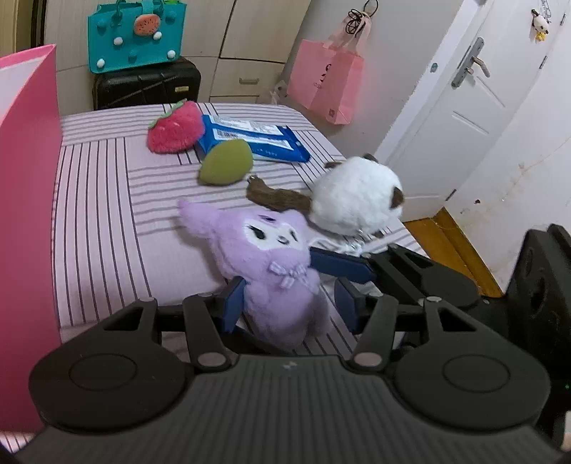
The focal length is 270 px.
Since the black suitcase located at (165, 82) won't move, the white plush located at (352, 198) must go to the left in the image to meet it.
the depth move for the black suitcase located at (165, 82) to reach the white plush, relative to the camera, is closer
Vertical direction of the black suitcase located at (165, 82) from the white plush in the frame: up
